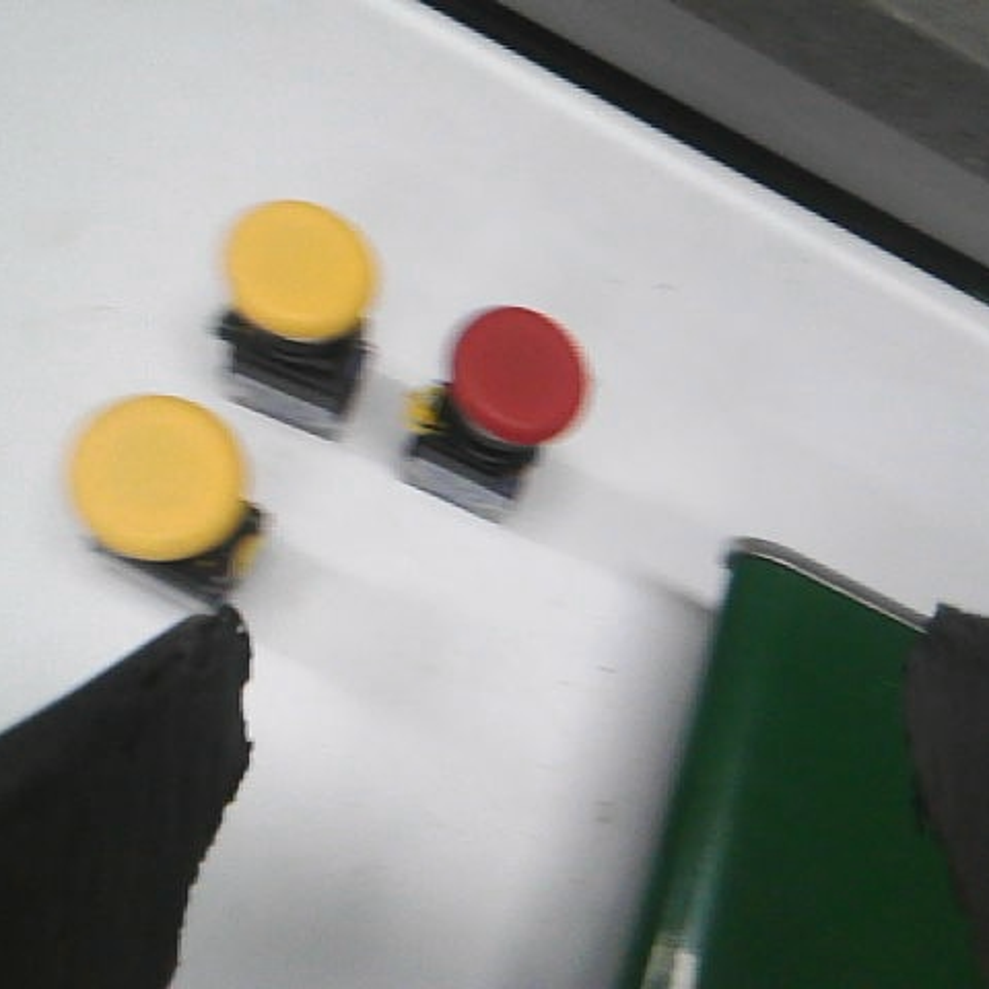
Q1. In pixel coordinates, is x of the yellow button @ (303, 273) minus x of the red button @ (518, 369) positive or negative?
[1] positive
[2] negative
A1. 2

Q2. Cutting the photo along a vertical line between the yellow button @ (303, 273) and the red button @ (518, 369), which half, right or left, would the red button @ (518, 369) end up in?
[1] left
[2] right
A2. 2

